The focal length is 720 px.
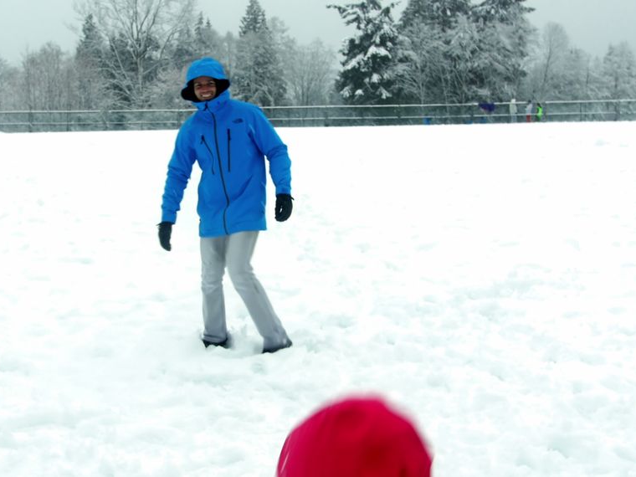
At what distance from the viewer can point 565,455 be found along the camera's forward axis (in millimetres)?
3404

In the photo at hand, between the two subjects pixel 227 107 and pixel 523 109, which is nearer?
pixel 227 107

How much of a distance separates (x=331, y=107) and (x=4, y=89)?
154ft

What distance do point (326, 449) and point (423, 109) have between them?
3245cm

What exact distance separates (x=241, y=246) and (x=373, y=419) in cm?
339

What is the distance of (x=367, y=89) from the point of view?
47.6m

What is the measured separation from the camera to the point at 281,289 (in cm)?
634

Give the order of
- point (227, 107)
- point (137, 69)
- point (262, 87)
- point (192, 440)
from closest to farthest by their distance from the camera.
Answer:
point (192, 440)
point (227, 107)
point (137, 69)
point (262, 87)

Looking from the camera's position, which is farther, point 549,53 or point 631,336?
point 549,53

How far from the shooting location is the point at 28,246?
7598 millimetres

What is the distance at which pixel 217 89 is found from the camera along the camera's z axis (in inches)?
168

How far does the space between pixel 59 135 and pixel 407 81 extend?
3371 centimetres

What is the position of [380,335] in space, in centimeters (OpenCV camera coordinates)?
(43, 67, 503)

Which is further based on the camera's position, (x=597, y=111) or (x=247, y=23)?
(x=247, y=23)

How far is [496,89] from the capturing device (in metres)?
49.5

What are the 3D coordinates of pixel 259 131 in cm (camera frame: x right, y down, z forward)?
(-36, -65, 438)

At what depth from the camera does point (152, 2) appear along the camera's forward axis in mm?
40269

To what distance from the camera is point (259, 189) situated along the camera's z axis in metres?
4.43

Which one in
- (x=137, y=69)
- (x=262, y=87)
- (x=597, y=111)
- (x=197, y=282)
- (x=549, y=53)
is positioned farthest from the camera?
(x=549, y=53)

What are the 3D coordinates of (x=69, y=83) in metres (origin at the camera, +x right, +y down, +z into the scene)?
(-18.81, -11.75, 53.59)

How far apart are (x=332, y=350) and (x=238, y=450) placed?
1.47 meters

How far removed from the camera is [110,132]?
2085 cm

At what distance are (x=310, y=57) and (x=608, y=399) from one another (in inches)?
2722
